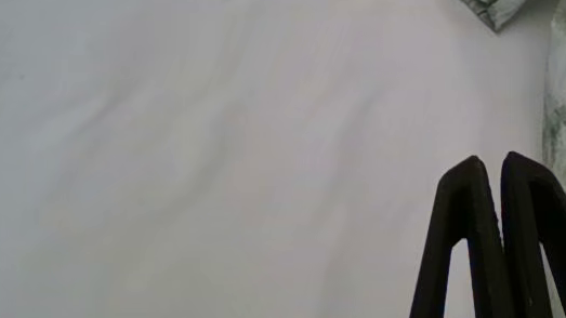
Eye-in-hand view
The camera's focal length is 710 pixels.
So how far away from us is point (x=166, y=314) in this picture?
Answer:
approx. 0.323 meters
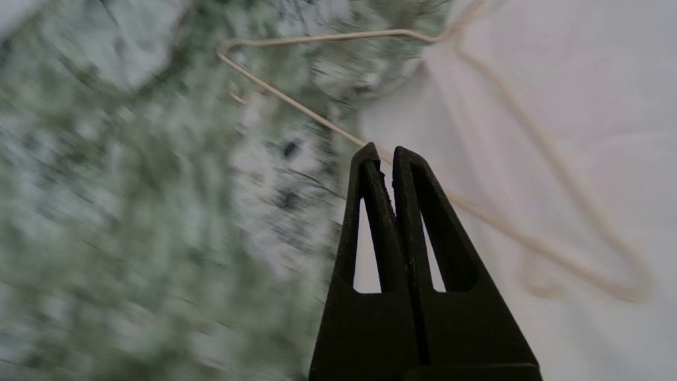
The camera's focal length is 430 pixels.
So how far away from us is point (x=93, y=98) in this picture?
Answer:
approx. 0.508 meters
